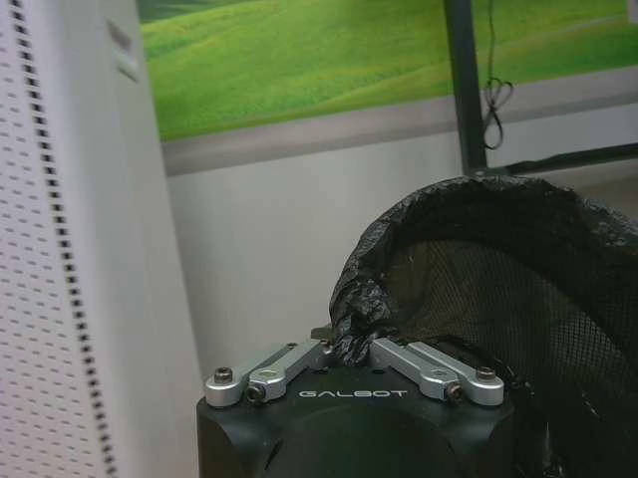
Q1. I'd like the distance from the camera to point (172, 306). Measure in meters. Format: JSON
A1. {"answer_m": 0.654}

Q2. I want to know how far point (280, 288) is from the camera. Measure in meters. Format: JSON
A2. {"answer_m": 0.973}

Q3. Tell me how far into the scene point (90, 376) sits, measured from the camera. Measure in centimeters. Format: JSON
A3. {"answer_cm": 45.5}

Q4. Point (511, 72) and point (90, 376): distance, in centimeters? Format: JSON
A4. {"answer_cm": 100.8}

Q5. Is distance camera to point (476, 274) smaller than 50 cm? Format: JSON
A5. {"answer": true}

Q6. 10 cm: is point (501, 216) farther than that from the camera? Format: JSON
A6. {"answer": true}

